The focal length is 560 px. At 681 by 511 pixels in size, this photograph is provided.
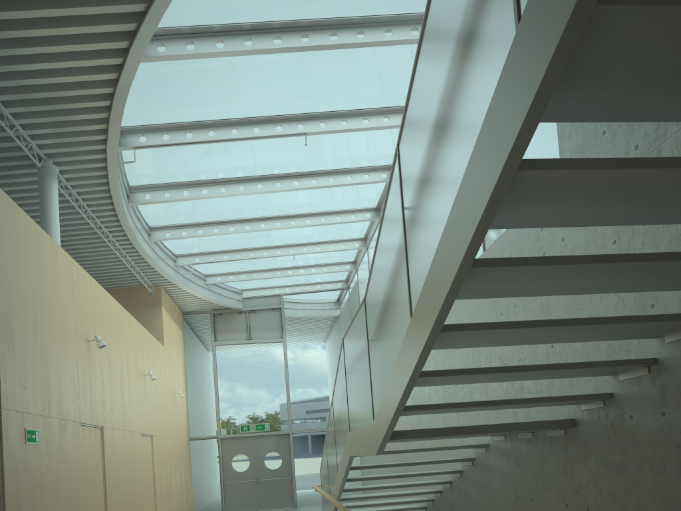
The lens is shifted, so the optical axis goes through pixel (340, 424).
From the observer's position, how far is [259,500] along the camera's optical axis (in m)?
15.8

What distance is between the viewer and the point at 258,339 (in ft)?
52.6

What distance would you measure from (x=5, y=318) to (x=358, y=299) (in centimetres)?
1034

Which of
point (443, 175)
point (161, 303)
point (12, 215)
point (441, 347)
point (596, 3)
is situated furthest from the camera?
point (161, 303)

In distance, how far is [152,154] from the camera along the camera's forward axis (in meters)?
8.08

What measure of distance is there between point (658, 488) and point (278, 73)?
20.3 ft

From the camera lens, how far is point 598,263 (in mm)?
2367

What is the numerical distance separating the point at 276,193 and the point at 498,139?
8.96 meters

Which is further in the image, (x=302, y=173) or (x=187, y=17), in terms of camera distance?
(x=302, y=173)

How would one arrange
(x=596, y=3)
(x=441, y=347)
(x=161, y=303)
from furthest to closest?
1. (x=161, y=303)
2. (x=441, y=347)
3. (x=596, y=3)

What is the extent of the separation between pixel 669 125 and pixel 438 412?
2.15 meters

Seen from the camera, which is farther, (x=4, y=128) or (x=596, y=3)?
(x=4, y=128)

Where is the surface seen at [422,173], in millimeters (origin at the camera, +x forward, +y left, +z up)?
(2662, -387, 1181)

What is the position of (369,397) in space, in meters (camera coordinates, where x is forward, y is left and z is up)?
(4.57, -0.23, 0.22)

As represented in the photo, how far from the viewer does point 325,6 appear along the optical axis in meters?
5.74

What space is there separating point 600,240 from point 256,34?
4390 millimetres

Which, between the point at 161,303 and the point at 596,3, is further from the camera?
the point at 161,303

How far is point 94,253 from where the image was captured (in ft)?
33.9

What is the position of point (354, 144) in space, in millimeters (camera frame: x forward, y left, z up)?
(8630, -218, 4275)

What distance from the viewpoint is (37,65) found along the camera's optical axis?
17.4ft

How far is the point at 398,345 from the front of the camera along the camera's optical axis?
3416 millimetres

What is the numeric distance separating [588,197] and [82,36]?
17.0 feet

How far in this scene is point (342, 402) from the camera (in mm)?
6378
